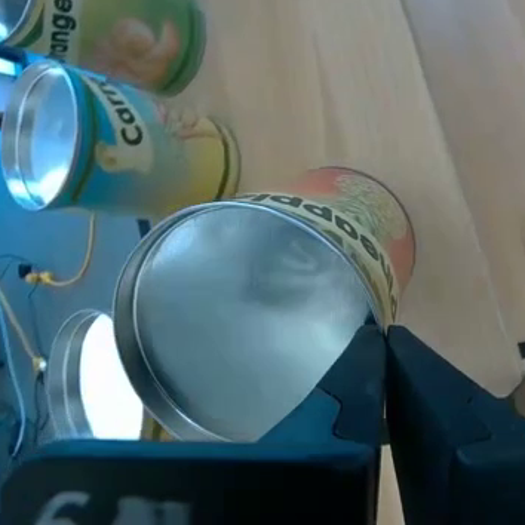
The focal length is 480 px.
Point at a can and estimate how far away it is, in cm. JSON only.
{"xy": [109, 152], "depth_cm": 21.6}
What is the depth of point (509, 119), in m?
0.341
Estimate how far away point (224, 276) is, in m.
0.120
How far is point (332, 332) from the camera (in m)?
0.122
